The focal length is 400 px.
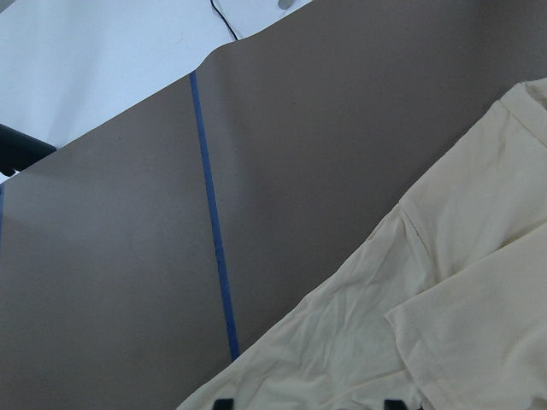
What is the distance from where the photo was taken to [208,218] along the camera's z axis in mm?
437

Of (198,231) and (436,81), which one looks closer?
(436,81)

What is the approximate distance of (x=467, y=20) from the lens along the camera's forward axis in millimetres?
358

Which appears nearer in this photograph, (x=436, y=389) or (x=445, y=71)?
(x=436, y=389)

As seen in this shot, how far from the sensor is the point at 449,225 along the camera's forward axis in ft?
1.046

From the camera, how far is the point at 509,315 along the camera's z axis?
0.281 meters

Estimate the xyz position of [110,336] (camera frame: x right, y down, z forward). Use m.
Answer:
(-0.190, 0.155, 0.458)

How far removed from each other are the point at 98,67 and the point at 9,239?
1.251 feet

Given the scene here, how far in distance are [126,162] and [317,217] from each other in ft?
0.944

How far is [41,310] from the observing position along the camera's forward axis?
1.730ft

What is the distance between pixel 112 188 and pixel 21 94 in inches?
22.97

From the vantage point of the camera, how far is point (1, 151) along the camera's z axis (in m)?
0.696

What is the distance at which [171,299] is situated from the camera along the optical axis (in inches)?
16.98

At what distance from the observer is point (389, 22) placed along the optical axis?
396mm

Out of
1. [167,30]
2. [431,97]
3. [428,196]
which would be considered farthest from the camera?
[167,30]

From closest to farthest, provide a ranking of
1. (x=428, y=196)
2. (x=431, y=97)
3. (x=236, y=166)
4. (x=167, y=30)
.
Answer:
(x=428, y=196), (x=431, y=97), (x=236, y=166), (x=167, y=30)

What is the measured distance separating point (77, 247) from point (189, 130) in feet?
0.724

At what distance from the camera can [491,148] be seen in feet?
1.046

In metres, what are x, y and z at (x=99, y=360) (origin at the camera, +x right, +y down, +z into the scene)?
(-0.203, 0.181, 0.457)

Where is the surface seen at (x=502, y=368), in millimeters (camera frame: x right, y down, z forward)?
(156, 113, 269)

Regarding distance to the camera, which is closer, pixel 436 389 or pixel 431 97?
pixel 436 389

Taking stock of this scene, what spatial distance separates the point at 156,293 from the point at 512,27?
43.3cm

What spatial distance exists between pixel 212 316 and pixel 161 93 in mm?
305
